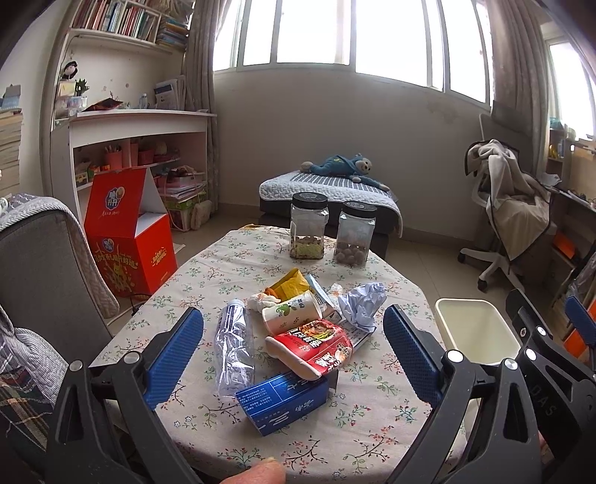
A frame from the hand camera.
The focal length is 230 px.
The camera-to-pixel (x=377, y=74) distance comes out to 1.074 metres.
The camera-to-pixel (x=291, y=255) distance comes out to 0.627 metres.
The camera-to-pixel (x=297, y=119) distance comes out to 1.279 metres.
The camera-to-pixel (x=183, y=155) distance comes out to 1.386 metres.
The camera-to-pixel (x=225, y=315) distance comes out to 0.350 metres.
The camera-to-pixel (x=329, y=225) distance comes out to 0.893 metres.
